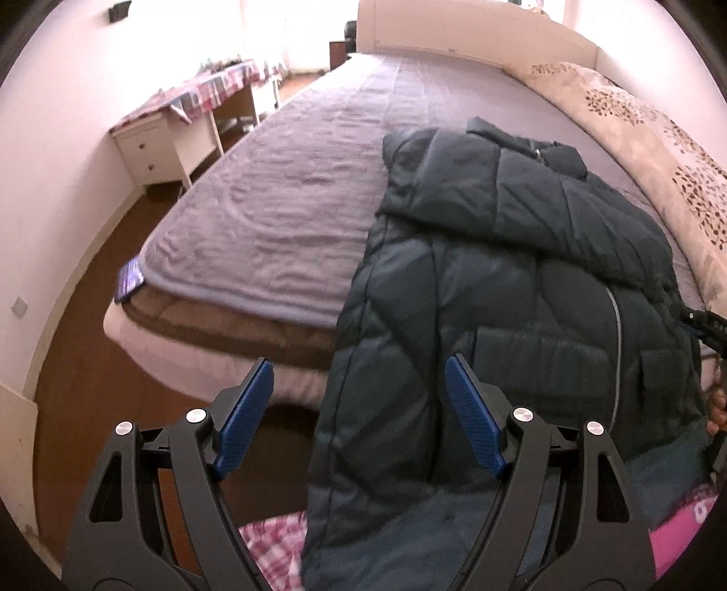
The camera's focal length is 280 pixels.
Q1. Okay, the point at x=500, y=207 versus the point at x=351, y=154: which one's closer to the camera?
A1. The point at x=500, y=207

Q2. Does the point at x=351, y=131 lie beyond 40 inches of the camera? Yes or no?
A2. No

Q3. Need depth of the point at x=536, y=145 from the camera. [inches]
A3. Approx. 15.4 inches

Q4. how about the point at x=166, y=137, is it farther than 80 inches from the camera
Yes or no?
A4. No

